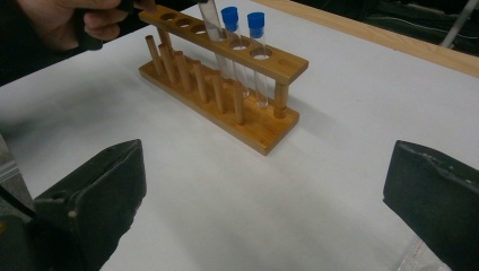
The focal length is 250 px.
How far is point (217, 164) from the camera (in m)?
0.267
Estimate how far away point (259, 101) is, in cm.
29.4
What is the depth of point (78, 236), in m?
0.056
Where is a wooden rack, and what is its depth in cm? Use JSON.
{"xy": [253, 120], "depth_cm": 28.6}
